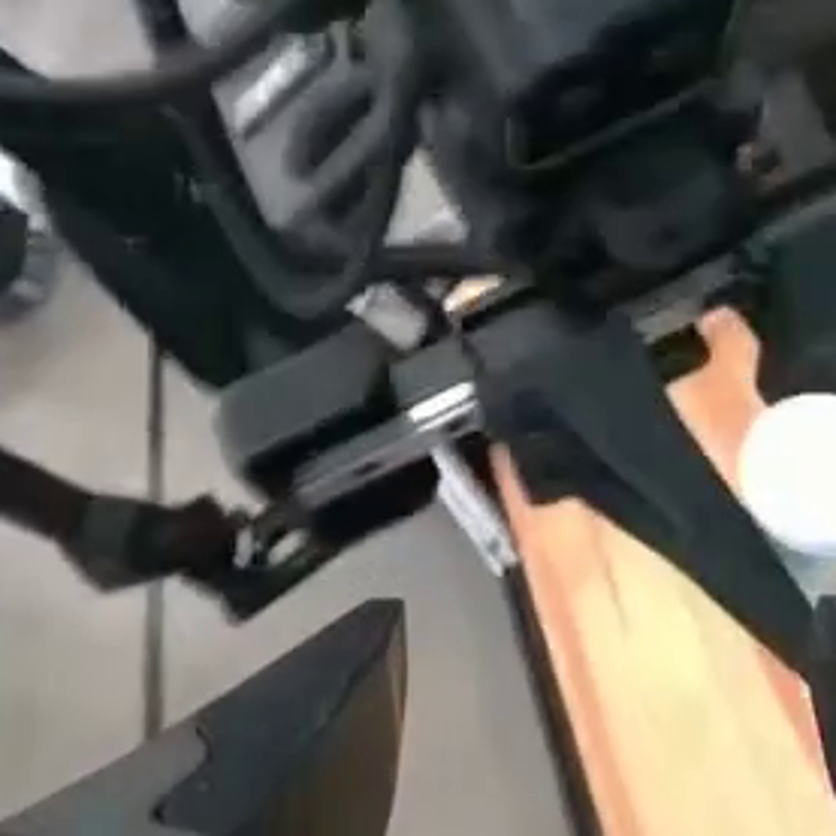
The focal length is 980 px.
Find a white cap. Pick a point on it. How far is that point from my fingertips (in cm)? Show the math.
Where the fingertips would meet: pixel (615, 641), depth ≈ 10.9 cm
White cap: pixel (822, 478), depth ≈ 15.7 cm
Ahead = object depth − fingertip depth = 15.7 − 10.9 = 4.8 cm
Right of the fingertips ≈ 3.8 cm
Down from the fingertips ≈ -1.8 cm
Straight-line distance = √(ahead² + right² + down²) = √(4.8² + 3.8² + (-1.8)²) = 6.4 cm
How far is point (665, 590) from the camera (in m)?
0.615
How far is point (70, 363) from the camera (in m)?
3.356
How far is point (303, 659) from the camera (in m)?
0.087
